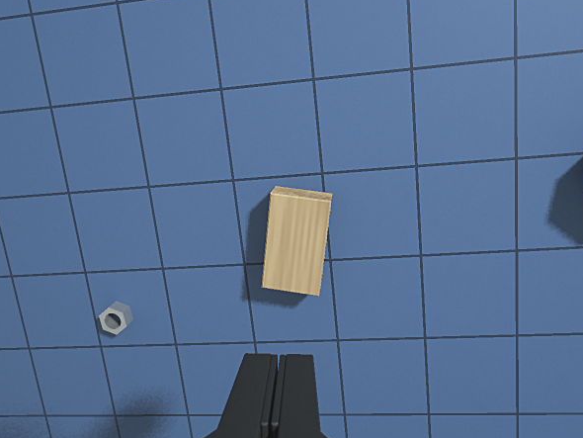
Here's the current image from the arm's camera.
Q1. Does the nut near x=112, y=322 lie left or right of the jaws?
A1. left

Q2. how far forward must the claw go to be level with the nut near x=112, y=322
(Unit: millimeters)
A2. 115

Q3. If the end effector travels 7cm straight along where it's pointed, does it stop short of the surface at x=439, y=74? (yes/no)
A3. Yes

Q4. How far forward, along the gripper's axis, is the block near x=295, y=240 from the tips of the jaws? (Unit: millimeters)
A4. 90

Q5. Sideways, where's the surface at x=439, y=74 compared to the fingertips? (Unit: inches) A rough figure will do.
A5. right: 3

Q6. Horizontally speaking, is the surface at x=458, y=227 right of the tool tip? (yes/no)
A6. Yes

